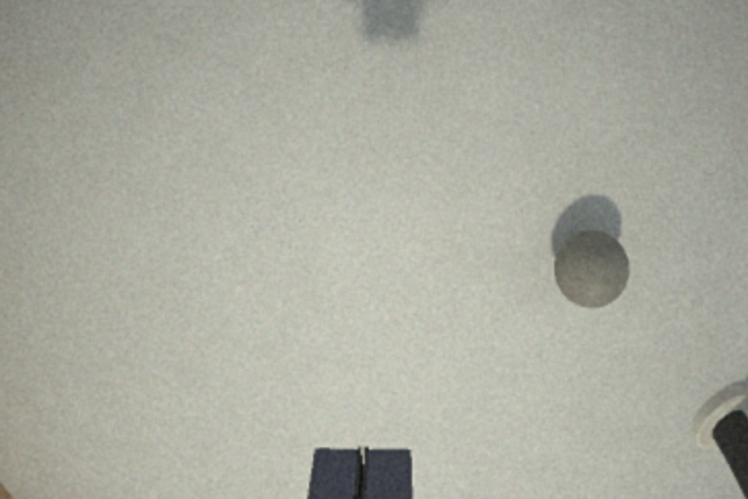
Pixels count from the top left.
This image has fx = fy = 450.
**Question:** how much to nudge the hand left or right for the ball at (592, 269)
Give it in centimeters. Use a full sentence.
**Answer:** The side-to-side move that centers the gripper on the ball at (592, 269) is 14.2 centimeters right.

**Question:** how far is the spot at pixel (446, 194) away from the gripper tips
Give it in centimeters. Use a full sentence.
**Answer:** Measured at the fingertips, my distance to the spot at pixel (446, 194) is 21.5 centimeters.

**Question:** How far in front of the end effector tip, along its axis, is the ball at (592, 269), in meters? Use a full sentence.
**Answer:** The gripper's remaining advance to be level with the ball at (592, 269) is 0.156 meters.

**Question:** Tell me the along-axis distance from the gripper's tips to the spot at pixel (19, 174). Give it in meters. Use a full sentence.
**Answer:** In the gripper's forward direction, the gap from the tips to the spot at pixel (19, 174) measures 0.216 meters.

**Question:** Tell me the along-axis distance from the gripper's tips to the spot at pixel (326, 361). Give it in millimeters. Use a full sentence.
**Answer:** The remaining forward travel before the fingers are even with the spot at pixel (326, 361) is 205 millimeters.

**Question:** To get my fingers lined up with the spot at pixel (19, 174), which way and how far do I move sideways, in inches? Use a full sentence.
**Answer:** I need to move sideways to line up with the spot at pixel (19, 174), and the move is 12.5 inches left.

